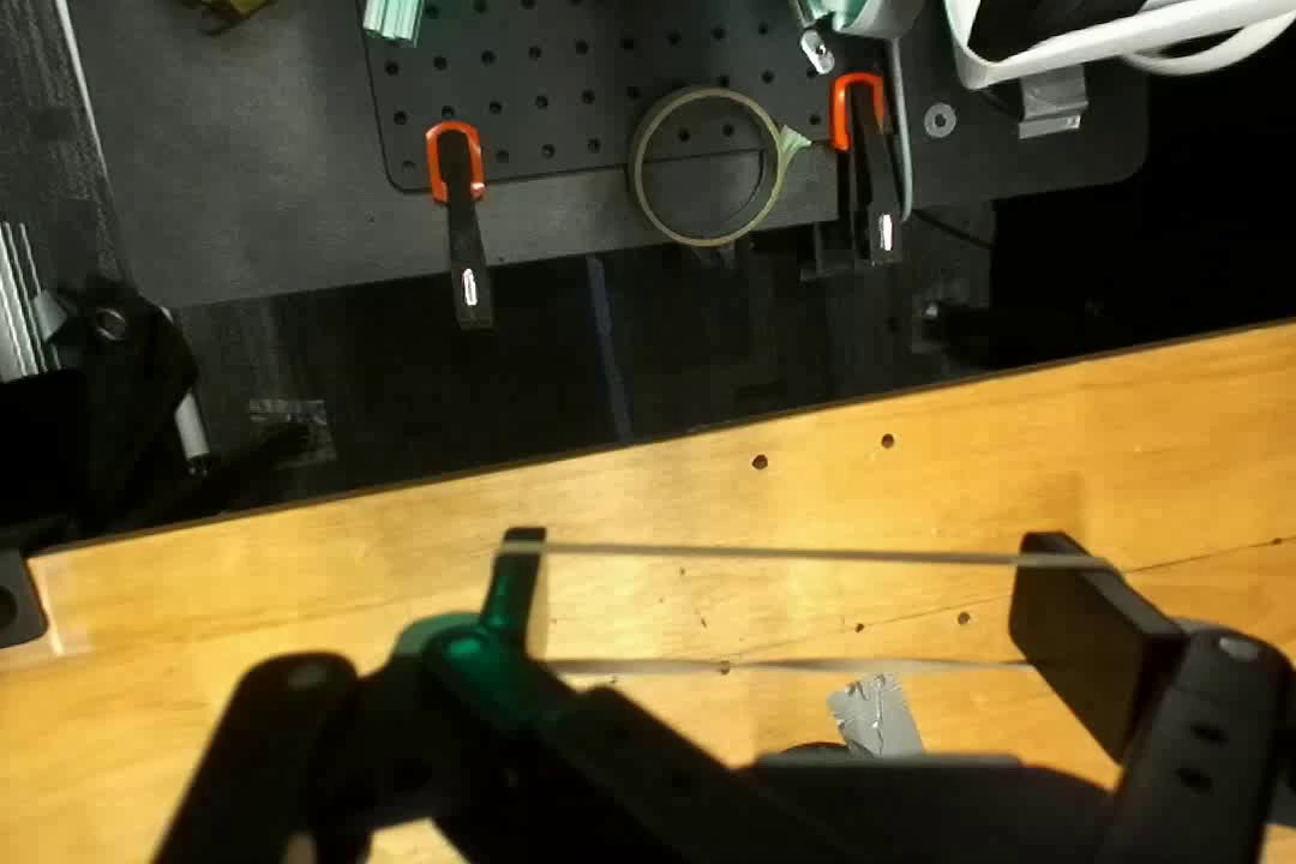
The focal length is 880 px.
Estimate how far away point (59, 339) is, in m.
1.328
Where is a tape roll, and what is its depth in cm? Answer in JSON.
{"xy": [783, 136], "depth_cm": 50.4}
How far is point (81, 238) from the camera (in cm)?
130.4
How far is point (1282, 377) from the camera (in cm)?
56.4
